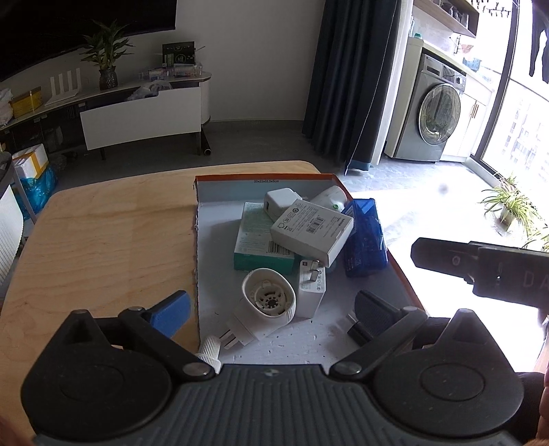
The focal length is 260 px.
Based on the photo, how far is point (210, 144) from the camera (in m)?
1.435

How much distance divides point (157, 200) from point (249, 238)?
194 millimetres

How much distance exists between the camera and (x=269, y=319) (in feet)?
0.628

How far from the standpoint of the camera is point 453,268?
137 millimetres

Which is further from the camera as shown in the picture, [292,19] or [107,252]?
[292,19]

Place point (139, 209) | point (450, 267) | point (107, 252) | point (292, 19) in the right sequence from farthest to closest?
point (292, 19) → point (139, 209) → point (107, 252) → point (450, 267)

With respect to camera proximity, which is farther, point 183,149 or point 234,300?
point 183,149

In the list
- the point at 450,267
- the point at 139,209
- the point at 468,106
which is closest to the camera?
the point at 450,267

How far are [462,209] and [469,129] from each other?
1.116 m

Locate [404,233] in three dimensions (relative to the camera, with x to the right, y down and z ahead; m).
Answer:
(0.578, -0.009, 1.031)

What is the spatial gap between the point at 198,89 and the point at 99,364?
1.178 meters

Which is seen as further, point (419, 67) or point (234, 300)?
point (419, 67)

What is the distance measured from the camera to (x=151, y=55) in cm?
106.8

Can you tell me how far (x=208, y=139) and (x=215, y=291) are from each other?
4.682 feet

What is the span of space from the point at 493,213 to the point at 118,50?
258.5 cm

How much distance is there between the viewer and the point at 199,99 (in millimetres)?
1008

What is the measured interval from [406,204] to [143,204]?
4.093ft

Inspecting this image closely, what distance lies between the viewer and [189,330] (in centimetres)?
22.5

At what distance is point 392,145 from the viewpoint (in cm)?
155.7

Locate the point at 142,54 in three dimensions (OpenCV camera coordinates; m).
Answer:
(-0.738, -1.023, 1.038)

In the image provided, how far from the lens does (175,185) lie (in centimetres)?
40.8

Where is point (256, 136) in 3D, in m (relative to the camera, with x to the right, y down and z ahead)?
(-0.112, -0.643, 1.585)

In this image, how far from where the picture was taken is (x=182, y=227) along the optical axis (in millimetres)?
333
